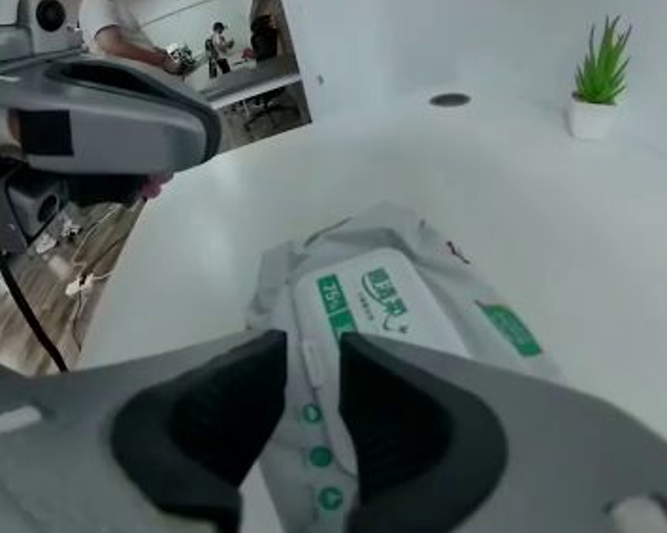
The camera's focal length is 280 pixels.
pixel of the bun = no bun in this image
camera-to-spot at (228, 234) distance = 28.5 centimeters
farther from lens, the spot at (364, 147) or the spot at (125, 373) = the spot at (364, 147)
